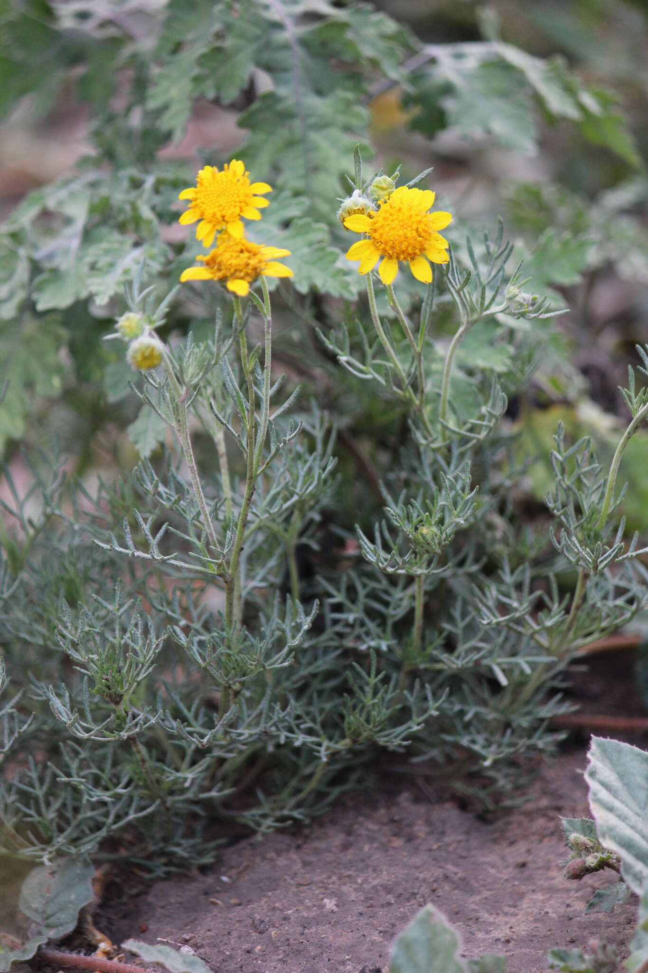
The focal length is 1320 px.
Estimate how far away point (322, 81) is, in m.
0.547
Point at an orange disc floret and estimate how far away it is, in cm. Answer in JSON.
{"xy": [239, 264], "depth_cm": 36.4}
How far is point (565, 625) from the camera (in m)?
0.439
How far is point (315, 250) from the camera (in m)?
0.478
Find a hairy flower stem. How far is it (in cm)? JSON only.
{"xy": [252, 455], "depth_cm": 39.2}
